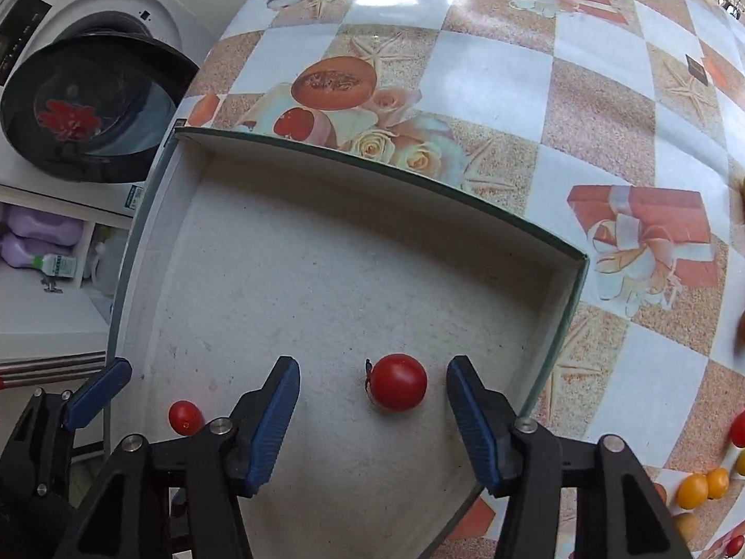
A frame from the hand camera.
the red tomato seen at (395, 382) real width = 1.0 inches.
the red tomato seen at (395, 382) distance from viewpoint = 4.7 inches.
